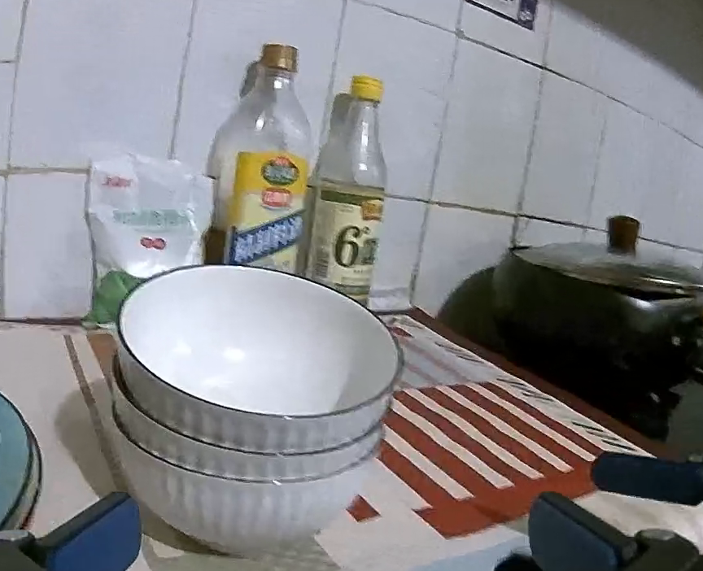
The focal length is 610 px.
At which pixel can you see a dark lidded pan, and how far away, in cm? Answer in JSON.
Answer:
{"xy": [615, 298], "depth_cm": 53.9}

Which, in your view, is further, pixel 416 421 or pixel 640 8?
pixel 640 8

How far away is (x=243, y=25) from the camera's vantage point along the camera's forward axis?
0.527 meters

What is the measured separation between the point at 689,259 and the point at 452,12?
73.5 centimetres

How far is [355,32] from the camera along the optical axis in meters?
0.587

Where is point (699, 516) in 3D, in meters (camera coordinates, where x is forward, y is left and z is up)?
(0.333, -0.233, -0.145)

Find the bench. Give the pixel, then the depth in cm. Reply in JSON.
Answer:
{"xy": [485, 424], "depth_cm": 42.9}

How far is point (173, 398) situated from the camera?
199 millimetres

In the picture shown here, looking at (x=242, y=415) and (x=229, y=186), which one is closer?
(x=242, y=415)

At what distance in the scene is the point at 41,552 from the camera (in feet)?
0.302

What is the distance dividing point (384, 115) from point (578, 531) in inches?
22.48

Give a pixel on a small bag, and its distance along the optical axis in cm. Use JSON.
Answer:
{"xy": [147, 228], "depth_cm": 50.4}

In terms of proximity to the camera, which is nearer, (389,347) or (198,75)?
(389,347)

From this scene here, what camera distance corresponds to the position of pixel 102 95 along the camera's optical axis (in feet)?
1.572

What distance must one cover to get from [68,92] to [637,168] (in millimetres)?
821

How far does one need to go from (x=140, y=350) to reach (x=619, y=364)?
0.470m

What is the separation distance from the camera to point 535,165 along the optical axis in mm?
769

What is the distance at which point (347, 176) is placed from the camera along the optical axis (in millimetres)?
571

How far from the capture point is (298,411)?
0.990 ft

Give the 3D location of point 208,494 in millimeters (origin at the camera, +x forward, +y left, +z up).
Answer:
(206, 52, -75)
